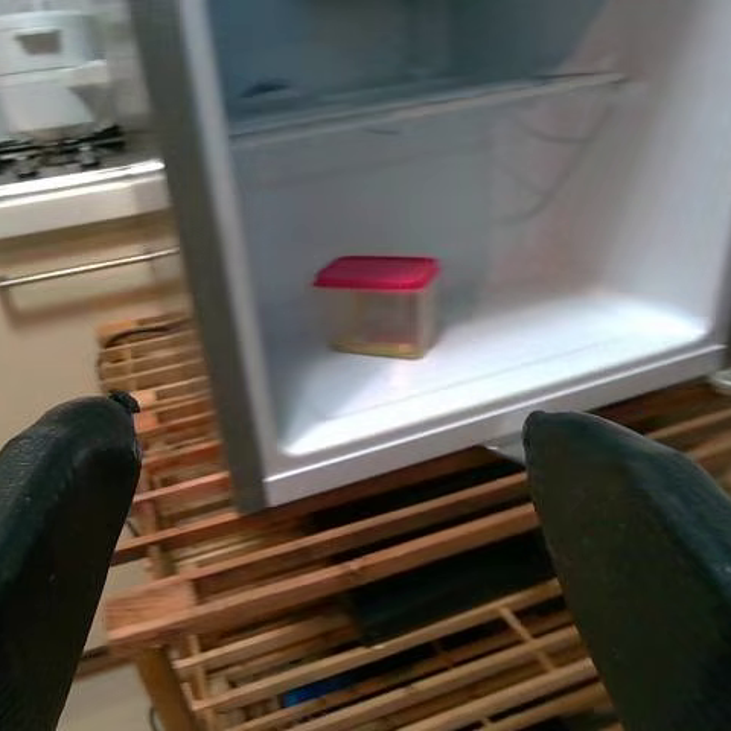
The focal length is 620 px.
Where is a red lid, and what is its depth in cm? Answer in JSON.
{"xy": [349, 273], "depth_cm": 51.1}
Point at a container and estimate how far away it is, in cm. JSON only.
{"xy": [379, 297], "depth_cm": 48.9}
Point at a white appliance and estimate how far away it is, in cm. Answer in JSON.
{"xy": [562, 148], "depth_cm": 57.0}
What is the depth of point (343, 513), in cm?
45.3
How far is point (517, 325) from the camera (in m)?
0.54
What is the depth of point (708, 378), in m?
0.49
